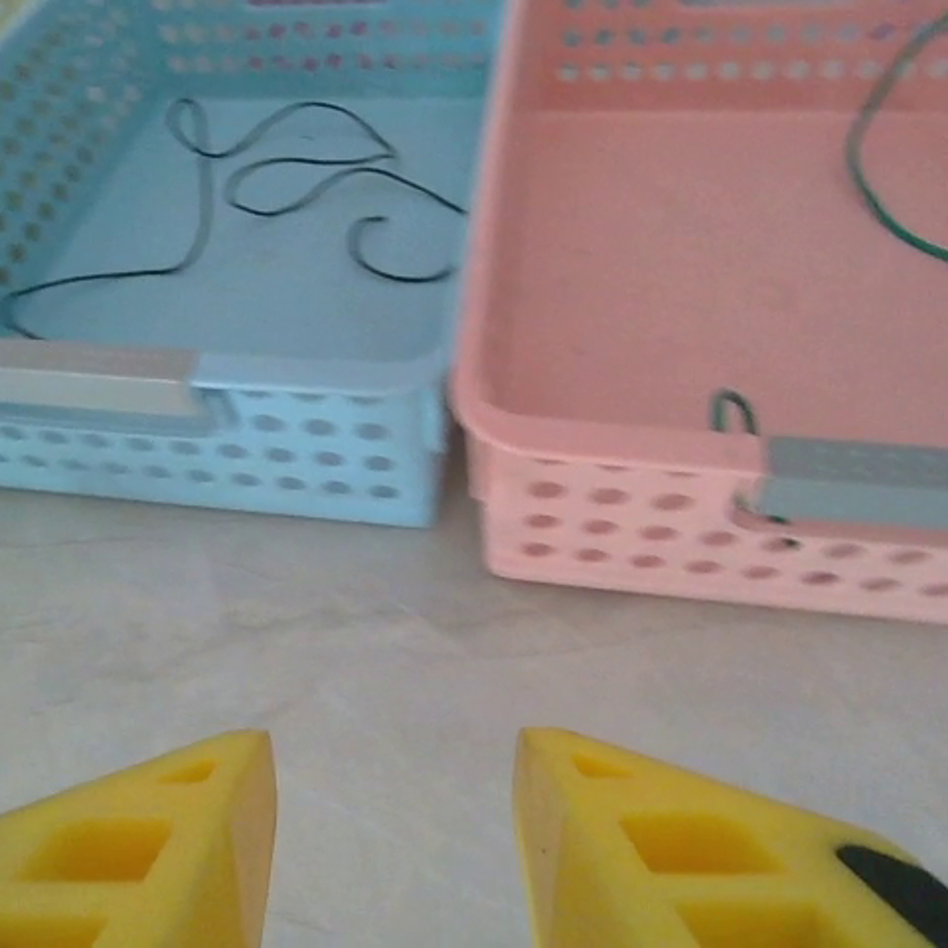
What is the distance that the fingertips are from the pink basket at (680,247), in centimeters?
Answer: The fingertips are 28.3 centimeters from the pink basket at (680,247).
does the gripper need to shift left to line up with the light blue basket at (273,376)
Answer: yes
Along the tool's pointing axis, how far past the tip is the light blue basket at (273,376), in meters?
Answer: Approximately 0.109 meters.
